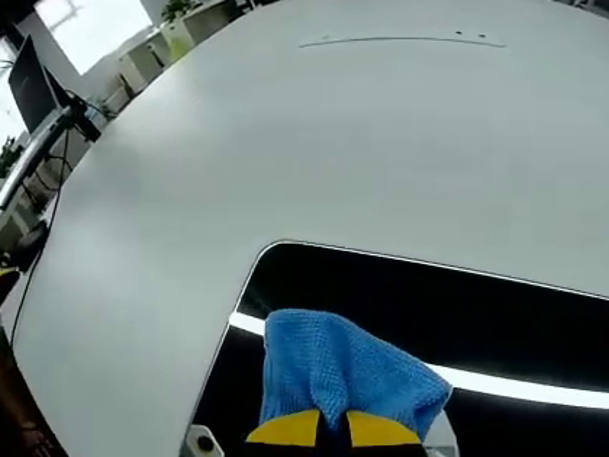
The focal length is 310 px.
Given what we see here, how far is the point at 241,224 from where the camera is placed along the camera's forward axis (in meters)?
0.217

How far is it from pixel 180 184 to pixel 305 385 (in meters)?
0.231

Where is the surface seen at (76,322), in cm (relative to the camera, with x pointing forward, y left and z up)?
(22.3, 22.2, -8.0)

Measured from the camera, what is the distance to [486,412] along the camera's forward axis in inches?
3.87

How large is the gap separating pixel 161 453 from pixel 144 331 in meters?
0.088

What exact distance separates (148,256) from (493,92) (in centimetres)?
35.0

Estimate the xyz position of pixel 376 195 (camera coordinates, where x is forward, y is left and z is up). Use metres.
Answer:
(0.195, -0.046, 0.022)

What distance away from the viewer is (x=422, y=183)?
0.190 metres

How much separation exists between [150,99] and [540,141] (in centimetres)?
66.5

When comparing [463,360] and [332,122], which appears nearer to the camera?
[463,360]

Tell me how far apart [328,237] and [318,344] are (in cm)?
7.9

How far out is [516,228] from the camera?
0.150 meters

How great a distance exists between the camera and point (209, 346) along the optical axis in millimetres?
166

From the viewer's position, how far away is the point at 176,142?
340 mm

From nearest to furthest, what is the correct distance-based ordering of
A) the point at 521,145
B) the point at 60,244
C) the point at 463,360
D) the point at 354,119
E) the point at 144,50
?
1. the point at 463,360
2. the point at 521,145
3. the point at 354,119
4. the point at 60,244
5. the point at 144,50

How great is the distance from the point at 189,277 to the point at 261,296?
0.065 m

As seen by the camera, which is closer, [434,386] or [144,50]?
[434,386]

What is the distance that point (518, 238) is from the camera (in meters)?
0.146

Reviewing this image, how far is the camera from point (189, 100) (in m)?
0.424

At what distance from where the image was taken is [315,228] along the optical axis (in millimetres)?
193

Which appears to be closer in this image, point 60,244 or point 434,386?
point 434,386

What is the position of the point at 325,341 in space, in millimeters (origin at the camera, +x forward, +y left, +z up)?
(120, -9, -47)

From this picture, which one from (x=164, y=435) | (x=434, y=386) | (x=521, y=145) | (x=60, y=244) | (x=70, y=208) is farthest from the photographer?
(x=70, y=208)
